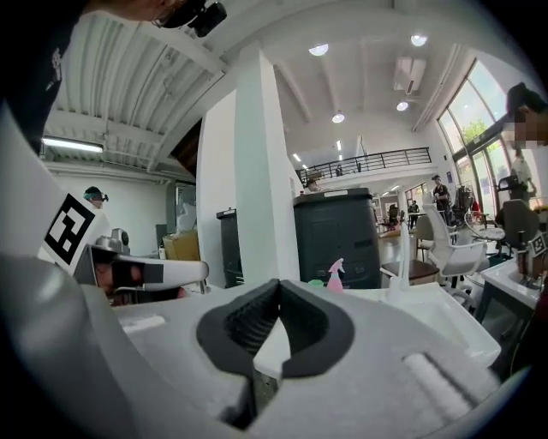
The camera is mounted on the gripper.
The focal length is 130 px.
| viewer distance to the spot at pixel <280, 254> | 53.7cm. |
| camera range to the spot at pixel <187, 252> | 113.5cm. |
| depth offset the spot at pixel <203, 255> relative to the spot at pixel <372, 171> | -322.1cm. |
